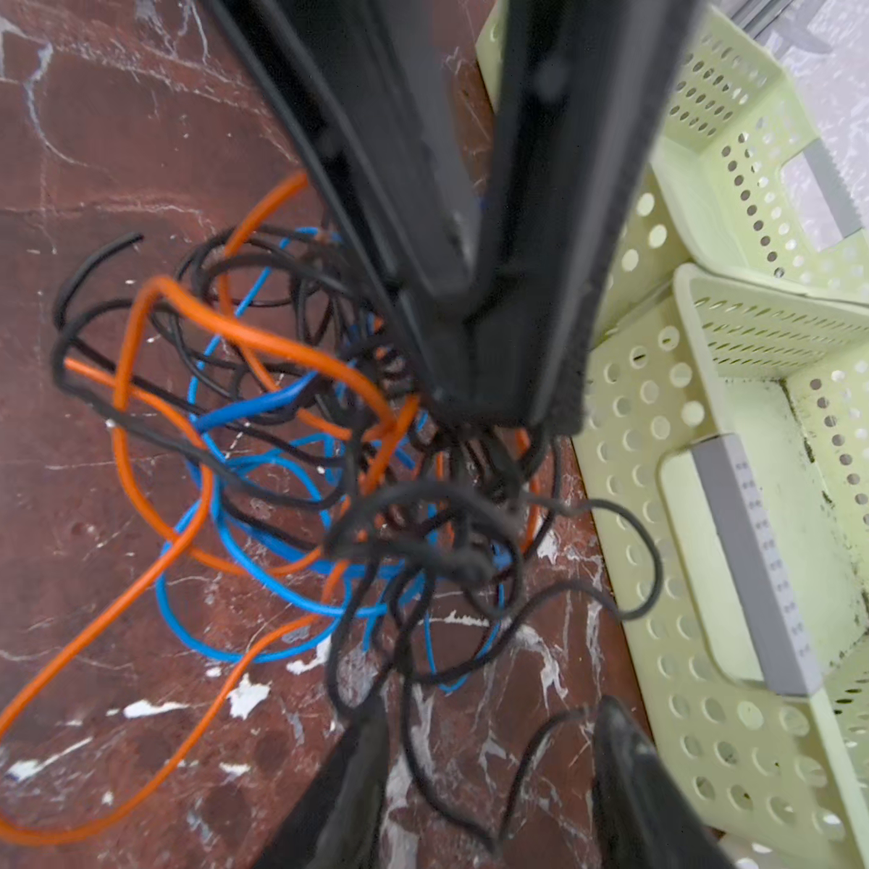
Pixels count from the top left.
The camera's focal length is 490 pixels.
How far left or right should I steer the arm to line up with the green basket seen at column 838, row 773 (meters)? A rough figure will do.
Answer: right: 0.10 meters
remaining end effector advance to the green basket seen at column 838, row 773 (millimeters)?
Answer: 27 millimeters
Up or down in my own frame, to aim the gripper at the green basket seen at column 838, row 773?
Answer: down
